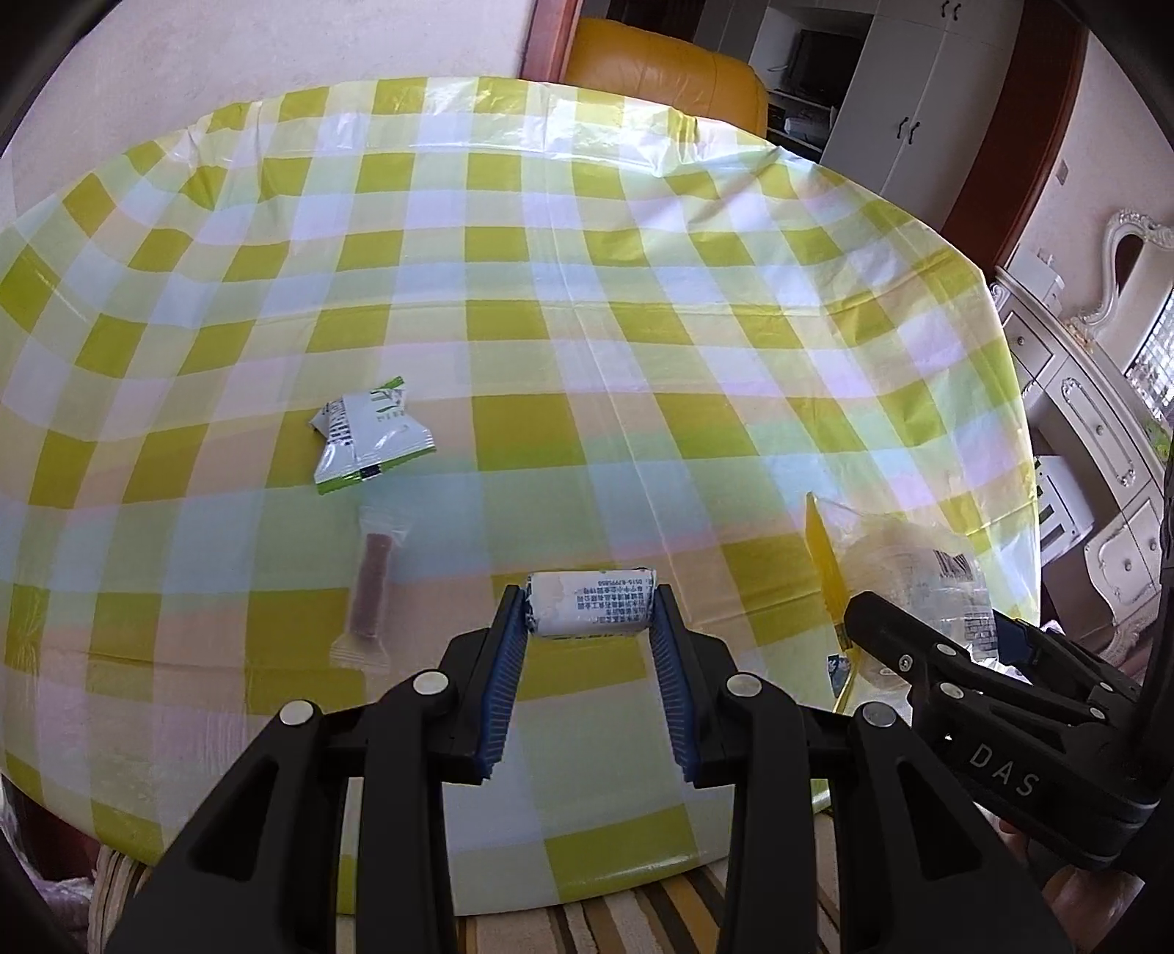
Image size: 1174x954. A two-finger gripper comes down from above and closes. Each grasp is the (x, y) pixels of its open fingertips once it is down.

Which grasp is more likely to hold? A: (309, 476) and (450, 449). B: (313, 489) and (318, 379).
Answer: A

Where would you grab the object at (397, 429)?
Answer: [[311, 473], [442, 439]]

